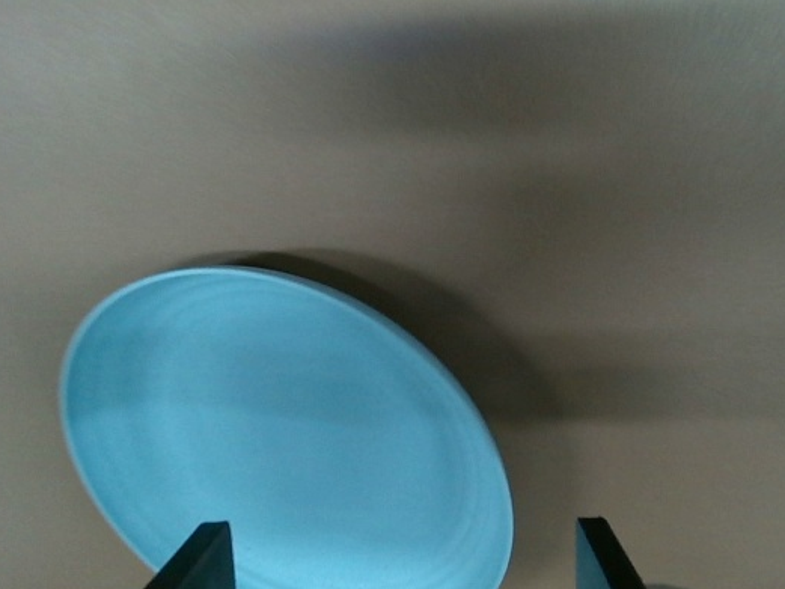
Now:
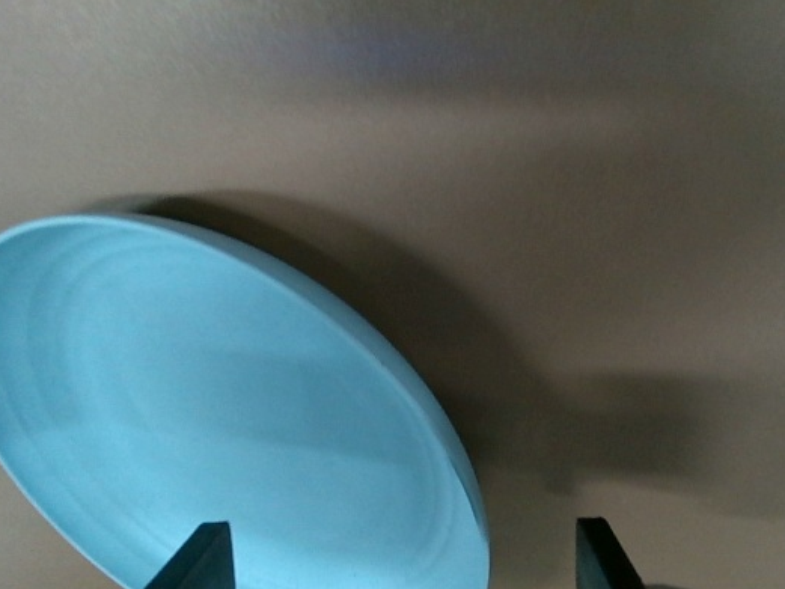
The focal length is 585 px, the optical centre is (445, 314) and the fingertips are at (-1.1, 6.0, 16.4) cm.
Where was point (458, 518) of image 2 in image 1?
[481, 506]
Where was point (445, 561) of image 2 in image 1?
[468, 544]
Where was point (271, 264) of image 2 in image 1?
[333, 291]
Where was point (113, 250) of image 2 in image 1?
[209, 292]
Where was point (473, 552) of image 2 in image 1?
[495, 531]
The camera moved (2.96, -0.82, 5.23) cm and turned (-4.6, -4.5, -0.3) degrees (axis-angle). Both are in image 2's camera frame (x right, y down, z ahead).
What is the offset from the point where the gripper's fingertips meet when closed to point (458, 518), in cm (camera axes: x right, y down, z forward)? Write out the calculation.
Match in image 1: (481, 506)
Lens distortion: small
Without the rotation = (481, 506) rotated by (4.6, 4.5, 0.3) degrees = (525, 457)
Shift in x = 525 - 458 = 67 px
Pixels from centre = 525 - 445 = 80 px
Depth = (focal length · move right - pixels from centre · move ahead) / shift = (585 · 2.96 - 80 · 5.23) / 67 = (1731.6 - 418.4) / 67 = 1313.2 / 67 = 19.6 cm
Right of the camera = (x - centre x) · depth / focal length = (458 - 445) · 19.6 / 585 = 0.4 cm
Down from the camera = (y - centre y) · depth / focal length = (518 - 314) · 19.6 / 585 = 6.8 cm
From the fingertips = (right, down, depth) - fingertips = (0.4, 6.8, 19.6) - (-1.1, 6.0, 16.4) = (1.5, 0.8, 3.2) cm
Between the fingers? no
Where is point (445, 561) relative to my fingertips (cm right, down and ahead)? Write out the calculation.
Match in image 1: (468, 544)
Lens distortion: small
Without the rotation = (468, 544) rotated by (4.6, 4.5, 0.3) degrees = (512, 493)
Shift in y = 493 - 561 = -68 px
Pixels from centre = 493 - 314 = 179 px
Depth = (focal length · move down - pixels from centre · move ahead) / shift = (585 · (-0.82) - 179 · 5.23) / (-68) = (-479.7 - 936.17) / (-68) = -1415.87 / (-68) = 20.8 cm
Right of the camera = (x - centre x) · depth / focal length = (445 - 445) · 20.8 / 585 = 0.0 cm
Down from the camera = (y - centre y) · depth / focal length = (561 - 314) · 20.8 / 585 = 8.8 cm
From the fingertips = (right, down, depth) - fingertips = (0.0, 8.8, 20.8) - (-1.1, 6.0, 16.4) = (1.1, 2.8, 4.4) cm
Between the fingers? no
